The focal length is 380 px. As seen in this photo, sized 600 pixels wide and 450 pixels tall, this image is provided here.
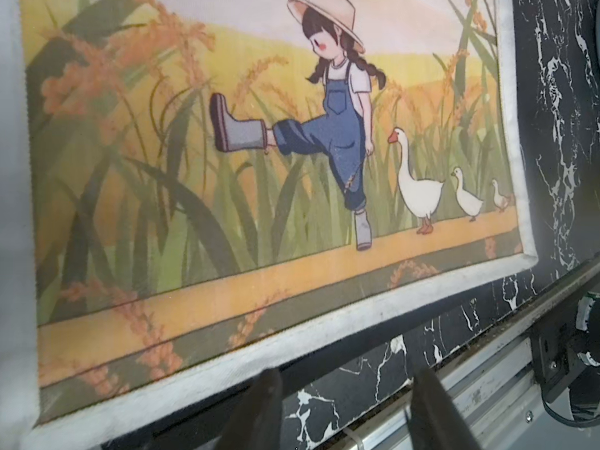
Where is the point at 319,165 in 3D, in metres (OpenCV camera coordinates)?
(0.011, -0.031, 0.204)

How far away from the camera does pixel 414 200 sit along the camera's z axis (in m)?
0.239

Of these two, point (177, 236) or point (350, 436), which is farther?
point (350, 436)

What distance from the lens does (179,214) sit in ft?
0.555

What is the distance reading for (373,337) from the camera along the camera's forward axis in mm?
255

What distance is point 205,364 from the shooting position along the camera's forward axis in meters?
0.179

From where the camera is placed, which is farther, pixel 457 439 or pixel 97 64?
pixel 97 64

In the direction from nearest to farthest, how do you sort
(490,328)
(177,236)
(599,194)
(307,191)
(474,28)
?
(177,236), (307,191), (474,28), (490,328), (599,194)

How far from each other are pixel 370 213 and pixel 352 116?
5.4 cm

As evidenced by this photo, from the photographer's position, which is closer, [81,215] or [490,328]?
[81,215]

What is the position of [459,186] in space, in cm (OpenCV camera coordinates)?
(11.3, -2.6, 25.7)

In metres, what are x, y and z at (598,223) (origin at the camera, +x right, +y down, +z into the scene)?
(0.358, -0.001, 0.419)

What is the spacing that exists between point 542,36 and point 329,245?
0.329 metres

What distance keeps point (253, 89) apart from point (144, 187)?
0.065m

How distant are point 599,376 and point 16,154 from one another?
53.6 centimetres

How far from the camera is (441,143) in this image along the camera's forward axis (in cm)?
24.7

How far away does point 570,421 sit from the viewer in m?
0.381

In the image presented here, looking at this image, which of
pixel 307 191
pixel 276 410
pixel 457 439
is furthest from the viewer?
pixel 307 191

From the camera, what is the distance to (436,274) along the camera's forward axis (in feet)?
0.818

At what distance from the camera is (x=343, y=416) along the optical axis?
0.250 m

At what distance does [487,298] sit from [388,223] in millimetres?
149

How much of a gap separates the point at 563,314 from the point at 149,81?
0.409 meters

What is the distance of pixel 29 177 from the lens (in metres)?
0.142
